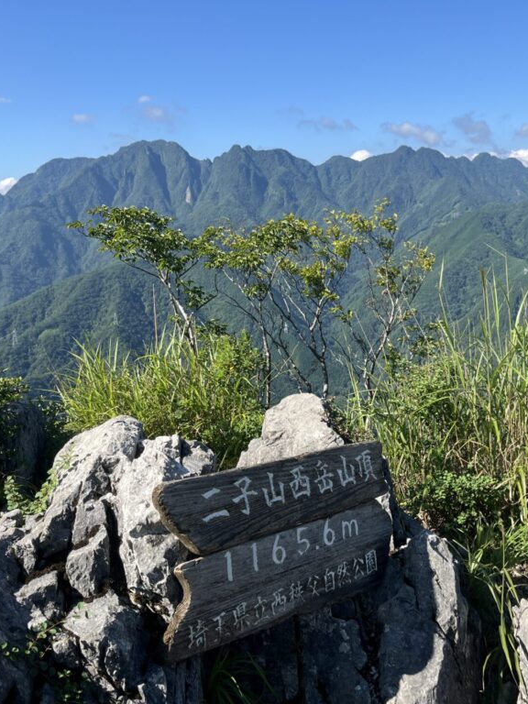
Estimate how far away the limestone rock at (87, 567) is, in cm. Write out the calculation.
Edges: (100, 526), (99, 594)
Physical size ≈ 36.0 cm
Size in the image = sqrt((100 - 99)^2 + (594 - 526)^2) = 68 px
Focal length ≈ 560 px
Distance = focal length * physical size / size in the image = 560 * 36.0 / 68 = 296.5 cm
